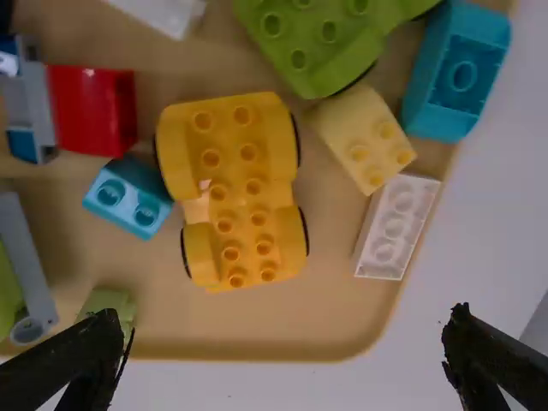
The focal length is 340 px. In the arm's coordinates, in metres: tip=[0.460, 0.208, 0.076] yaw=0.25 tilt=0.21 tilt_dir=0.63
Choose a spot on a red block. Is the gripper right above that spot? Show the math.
Red block: pixel (94, 110)
Going straight down, the gripper lands at: (254, 227)
Offset right in the picture ~ -0.061 m
Offset up in the picture ~ 0.055 m
Picture right, in the arm's axes = (cos(yaw), sin(yaw)) = (cos(0.25), sin(0.25)) = (0.969, 0.247)
Picture up, in the arm's axes = (-sin(yaw), cos(yaw)) = (-0.247, 0.969)
Move = offset right * picture right + offset up * picture up = -0.061 * (0.969, 0.247) + 0.055 * (-0.247, 0.969) = (-0.073, 0.038) m
Goal = tip + move = (0.460, 0.208) + (-0.073, 0.038) = (0.387, 0.246) m
Distance to move = sqrt((-0.073)**2 + 0.038**2) = 0.082 m
Lined up (within 0.02 m)? 0.082 >= 0.02, so no
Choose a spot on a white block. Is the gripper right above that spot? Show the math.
White block: pixel (398, 211)
Going straight down, the gripper lands at: (254, 227)
Offset right in the picture ~ 0.082 m
Offset up in the picture ~ -0.003 m
Picture right, in the arm's axes = (cos(yaw), sin(yaw)) = (cos(0.25), sin(0.25)) = (0.969, 0.247)
Picture up, in the arm's axes = (-sin(yaw), cos(yaw)) = (-0.247, 0.969)
Move = offset right * picture right + offset up * picture up = 0.082 * (0.969, 0.247) + (-0.003) * (-0.247, 0.969) = (0.080, 0.017) m
Goal = tip + move = (0.460, 0.208) + (0.080, 0.017) = (0.540, 0.225) m
Distance to move = sqrt(0.080**2 + 0.017**2) = 0.082 m
Lined up (within 0.02 m)? 0.082 >= 0.02, so no
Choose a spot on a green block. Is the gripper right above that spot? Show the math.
Green block: pixel (322, 43)
Going straight down, the gripper lands at: (254, 227)
Offset right in the picture ~ 0.030 m
Offset up in the picture ~ 0.079 m
Picture right, in the arm's axes = (cos(yaw), sin(yaw)) = (cos(0.25), sin(0.25)) = (0.969, 0.247)
Picture up, in the arm's axes = (-sin(yaw), cos(yaw)) = (-0.247, 0.969)
Move = offset right * picture right + offset up * picture up = 0.030 * (0.969, 0.247) + 0.079 * (-0.247, 0.969) = (0.010, 0.084) m
Goal = tip + move = (0.460, 0.208) + (0.010, 0.084) = (0.470, 0.292) m
Distance to move = sqrt(0.010**2 + 0.084**2) = 0.085 m
Lined up (within 0.02 m)? 0.085 >= 0.02, so no
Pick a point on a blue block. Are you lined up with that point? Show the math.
Blue block: pixel (465, 46)
Going straight down, the gripper lands at: (254, 227)
Offset right in the picture ~ 0.096 m
Offset up in the picture ~ 0.079 m
Picture right, in the arm's axes = (cos(yaw), sin(yaw)) = (cos(0.25), sin(0.25)) = (0.969, 0.247)
Picture up, in the arm's axes = (-sin(yaw), cos(yaw)) = (-0.247, 0.969)
Move = offset right * picture right + offset up * picture up = 0.096 * (0.969, 0.247) + 0.079 * (-0.247, 0.969) = (0.074, 0.100) m
Goal = tip + move = (0.460, 0.208) + (0.074, 0.100) = (0.534, 0.308) m
Distance to move = sqrt(0.074**2 + 0.100**2) = 0.124 m
Lined up (within 0.02 m)? 0.124 >= 0.02, so no
